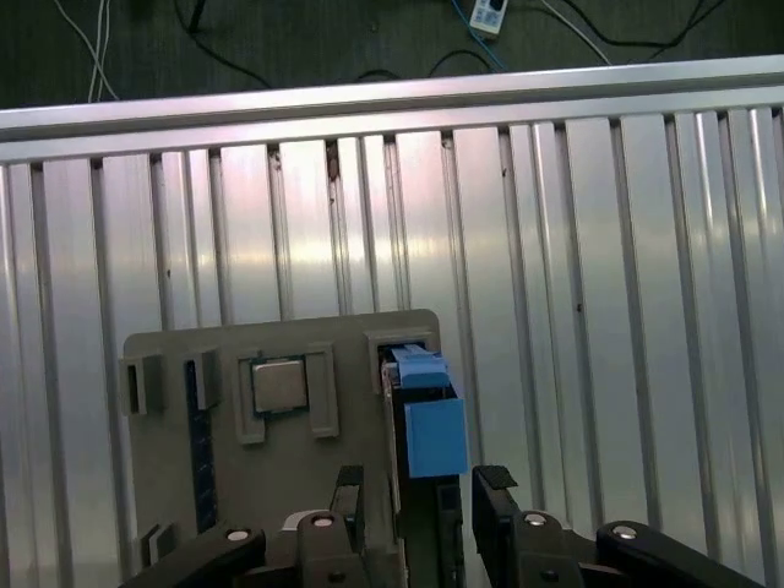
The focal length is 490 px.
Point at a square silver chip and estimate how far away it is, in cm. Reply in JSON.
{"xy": [279, 386], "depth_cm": 30.9}
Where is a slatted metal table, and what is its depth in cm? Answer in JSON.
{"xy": [588, 308], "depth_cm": 33.7}
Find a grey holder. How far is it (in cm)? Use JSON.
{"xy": [288, 471], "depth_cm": 31.7}
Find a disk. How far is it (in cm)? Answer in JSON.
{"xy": [431, 429], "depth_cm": 16.9}
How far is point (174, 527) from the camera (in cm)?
31.2
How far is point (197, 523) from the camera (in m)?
0.29
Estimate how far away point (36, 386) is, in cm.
32.1
